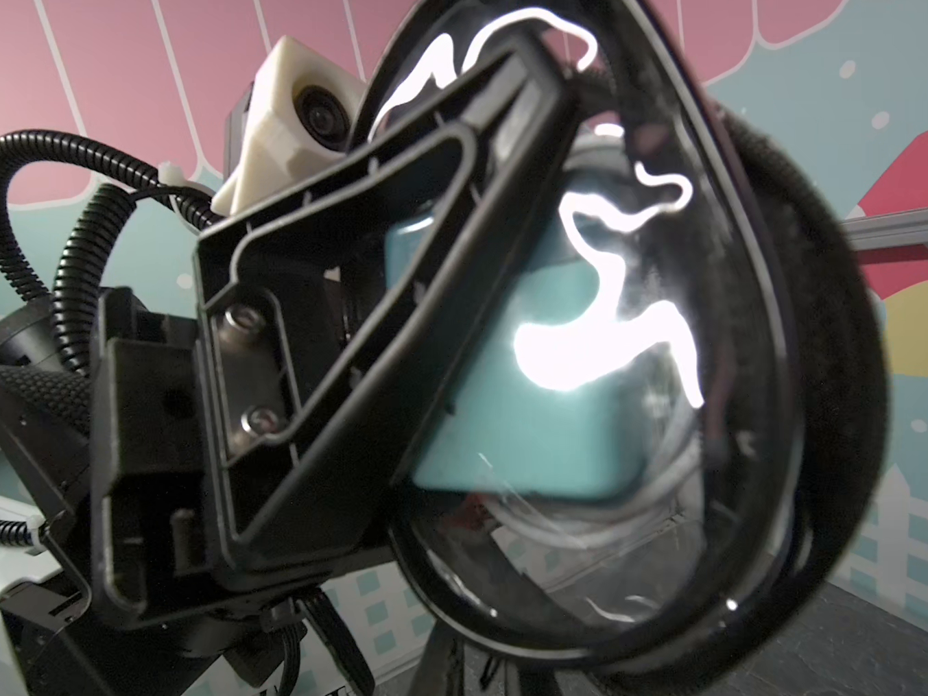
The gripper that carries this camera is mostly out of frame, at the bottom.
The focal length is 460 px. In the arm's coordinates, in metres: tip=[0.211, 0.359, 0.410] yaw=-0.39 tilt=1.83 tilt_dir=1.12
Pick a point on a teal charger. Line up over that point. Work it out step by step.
Teal charger: at (527, 417)
Spot straight below the gripper: (479, 651)
Offset right in the image ≈ 0.017 m
Offset up in the image ≈ -0.017 m, after correcting for the viewing angle (in raw pixels, the point is above the landing spot)
Image right, in the arm's axes = (cos(yaw), sin(yaw)) = (cos(-0.39), sin(-0.39)) = (0.925, -0.380)
Image up, in the arm's axes = (-sin(yaw), cos(yaw)) = (0.380, 0.925)
Move = offset right × image right + offset up × image up = 0.017 × (0.925, -0.380) + (-0.017) × (0.380, 0.925) = (0.009, -0.022) m
Goal = tip + move = (0.211, 0.359) + (0.009, -0.022) = (0.220, 0.337) m
Length of the move = √(0.009² + (-0.022)²) = 0.024 m
Lined up already (within 0.02 m)? 0.024 ≥ 0.02, so no
